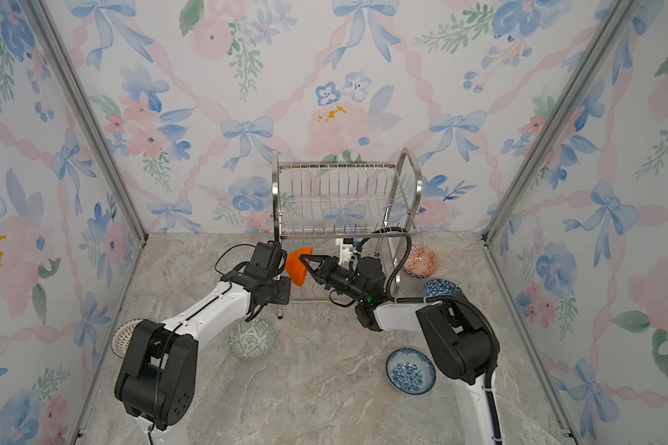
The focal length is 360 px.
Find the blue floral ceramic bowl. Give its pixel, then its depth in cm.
(409, 371), 91.5 cm
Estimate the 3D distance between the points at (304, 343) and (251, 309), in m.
0.34
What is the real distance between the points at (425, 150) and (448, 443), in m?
0.75
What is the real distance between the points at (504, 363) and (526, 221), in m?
0.44
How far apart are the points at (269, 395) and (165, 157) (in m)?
0.71
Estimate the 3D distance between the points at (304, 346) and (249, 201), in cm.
49.5
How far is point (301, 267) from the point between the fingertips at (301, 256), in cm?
3.2
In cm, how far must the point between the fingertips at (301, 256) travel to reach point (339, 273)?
12.0
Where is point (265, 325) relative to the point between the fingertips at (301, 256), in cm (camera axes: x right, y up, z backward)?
-9.5, -18.2, -1.1
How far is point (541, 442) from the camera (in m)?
0.82
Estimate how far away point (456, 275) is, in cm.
112.3
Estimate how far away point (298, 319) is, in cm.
102.5
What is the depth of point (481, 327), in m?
0.61
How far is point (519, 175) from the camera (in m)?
1.06
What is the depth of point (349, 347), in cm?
97.2
